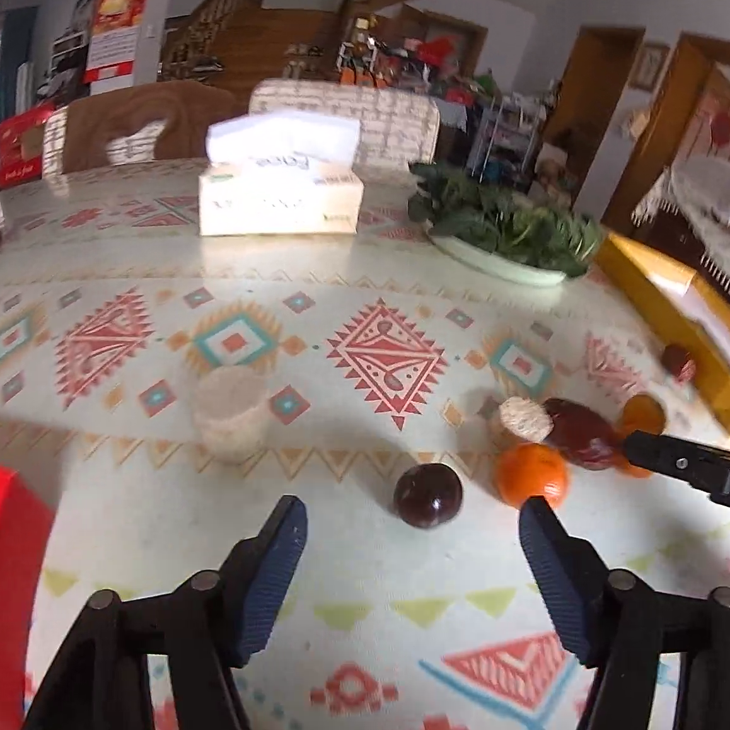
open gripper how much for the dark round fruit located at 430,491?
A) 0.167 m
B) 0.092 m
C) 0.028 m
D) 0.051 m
C) 0.028 m
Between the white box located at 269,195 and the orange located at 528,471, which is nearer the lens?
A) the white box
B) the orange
B) the orange
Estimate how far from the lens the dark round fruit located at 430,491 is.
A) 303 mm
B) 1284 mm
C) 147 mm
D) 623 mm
C) 147 mm
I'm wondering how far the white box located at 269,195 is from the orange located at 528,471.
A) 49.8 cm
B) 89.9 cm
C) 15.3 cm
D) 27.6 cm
D) 27.6 cm
